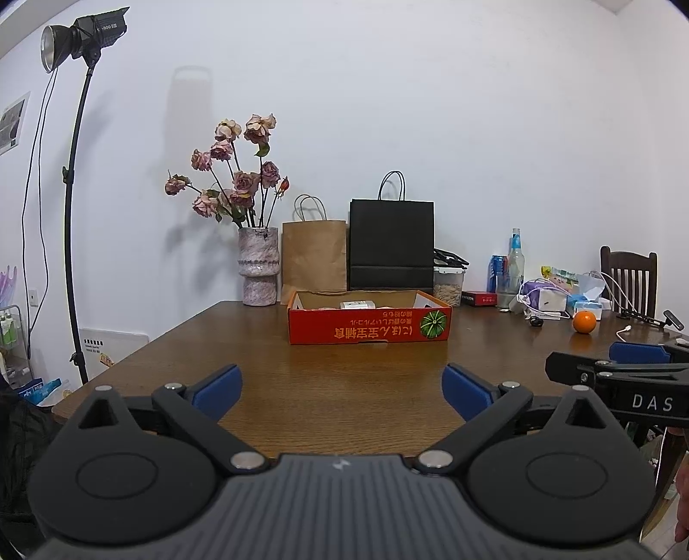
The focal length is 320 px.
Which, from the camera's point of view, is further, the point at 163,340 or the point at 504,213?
the point at 504,213

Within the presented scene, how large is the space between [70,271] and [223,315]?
0.533 m

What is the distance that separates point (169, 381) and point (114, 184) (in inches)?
40.80

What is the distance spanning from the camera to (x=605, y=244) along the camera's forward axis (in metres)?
1.052

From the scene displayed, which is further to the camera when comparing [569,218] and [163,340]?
[569,218]

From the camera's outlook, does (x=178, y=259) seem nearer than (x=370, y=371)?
No

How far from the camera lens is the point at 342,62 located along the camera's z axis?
3.136 ft

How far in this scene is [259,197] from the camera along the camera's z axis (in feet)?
3.096

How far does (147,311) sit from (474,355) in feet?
3.708

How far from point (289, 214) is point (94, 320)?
38.45 inches

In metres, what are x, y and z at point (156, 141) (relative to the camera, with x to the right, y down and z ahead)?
(-0.712, -0.558, 0.986)

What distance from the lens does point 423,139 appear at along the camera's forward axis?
100.1cm

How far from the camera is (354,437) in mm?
313

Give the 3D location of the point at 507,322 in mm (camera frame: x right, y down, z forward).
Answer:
(446, 93, 784)

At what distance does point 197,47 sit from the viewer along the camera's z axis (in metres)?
0.927

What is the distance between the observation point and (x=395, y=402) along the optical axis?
15.34 inches

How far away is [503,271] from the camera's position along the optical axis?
101.4 centimetres

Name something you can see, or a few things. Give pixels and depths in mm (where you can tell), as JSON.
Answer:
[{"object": "light stand", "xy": [68, 244], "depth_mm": 703}, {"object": "red cardboard box", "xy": [369, 330], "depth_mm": 619}, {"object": "black bag", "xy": [391, 246], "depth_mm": 946}, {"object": "chair", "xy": [629, 276]}, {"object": "food container", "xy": [448, 282], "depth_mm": 973}, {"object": "brown paper bag", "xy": [315, 259], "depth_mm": 993}]
